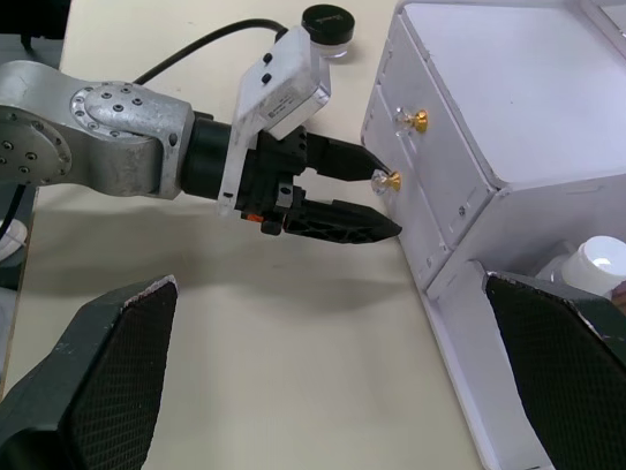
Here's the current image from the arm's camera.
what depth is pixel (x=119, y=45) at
The depth is 417 mm.

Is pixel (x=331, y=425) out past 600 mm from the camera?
No

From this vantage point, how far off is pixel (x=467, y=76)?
About 254 mm.

